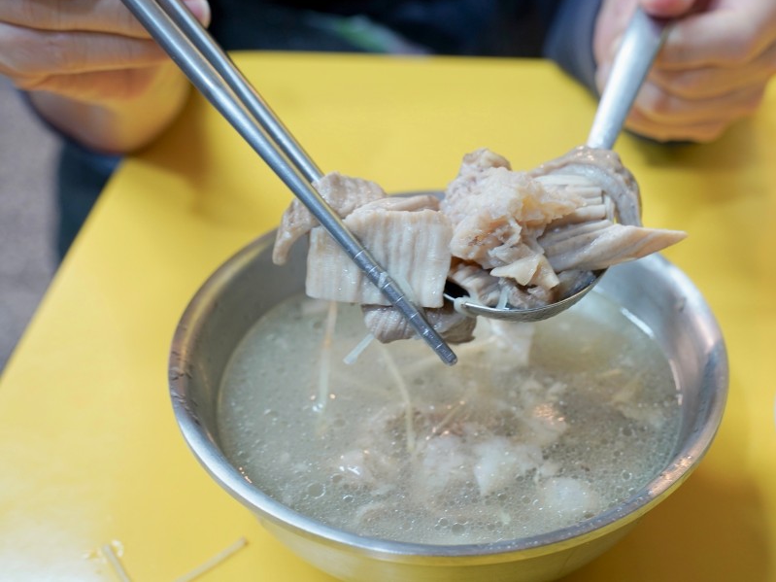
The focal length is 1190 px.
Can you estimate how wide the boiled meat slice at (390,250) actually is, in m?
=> 0.024 meters.
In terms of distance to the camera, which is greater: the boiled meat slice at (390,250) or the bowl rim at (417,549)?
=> The boiled meat slice.
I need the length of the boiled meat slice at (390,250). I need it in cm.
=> 3.6 centimeters.
